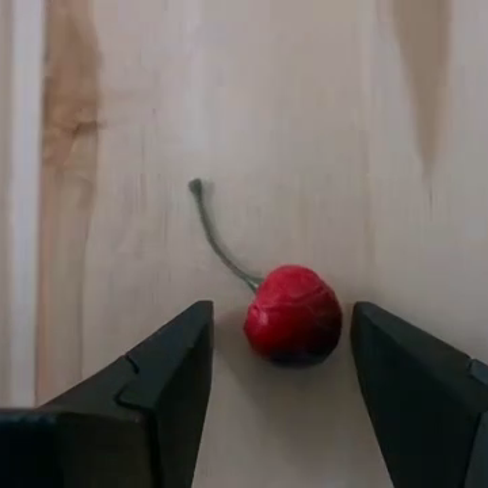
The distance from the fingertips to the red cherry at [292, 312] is 1.0 centimetres.
